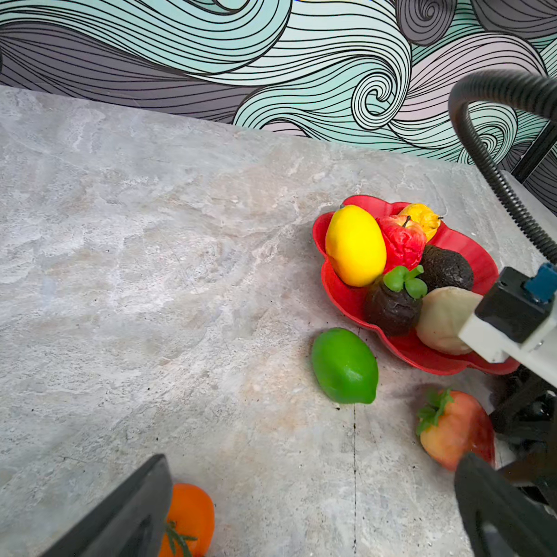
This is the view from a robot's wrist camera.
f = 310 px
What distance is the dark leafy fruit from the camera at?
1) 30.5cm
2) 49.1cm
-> 1
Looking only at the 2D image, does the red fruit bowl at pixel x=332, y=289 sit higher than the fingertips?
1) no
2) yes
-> 2
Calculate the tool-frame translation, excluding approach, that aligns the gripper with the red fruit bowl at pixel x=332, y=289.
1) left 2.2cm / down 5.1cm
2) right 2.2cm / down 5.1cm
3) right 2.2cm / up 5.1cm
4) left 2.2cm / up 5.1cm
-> 2
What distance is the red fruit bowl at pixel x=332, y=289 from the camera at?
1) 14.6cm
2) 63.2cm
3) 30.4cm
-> 3
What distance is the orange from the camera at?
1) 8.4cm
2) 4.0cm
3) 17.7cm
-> 3
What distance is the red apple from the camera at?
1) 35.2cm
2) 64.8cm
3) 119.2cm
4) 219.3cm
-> 1
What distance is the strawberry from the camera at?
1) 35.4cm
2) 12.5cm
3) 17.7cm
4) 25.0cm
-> 4
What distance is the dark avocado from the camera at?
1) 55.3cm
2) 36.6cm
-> 2
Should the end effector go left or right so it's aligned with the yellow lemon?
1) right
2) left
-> 1
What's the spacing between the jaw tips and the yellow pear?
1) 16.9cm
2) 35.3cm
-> 2
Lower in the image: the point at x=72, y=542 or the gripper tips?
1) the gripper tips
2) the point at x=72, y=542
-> 2
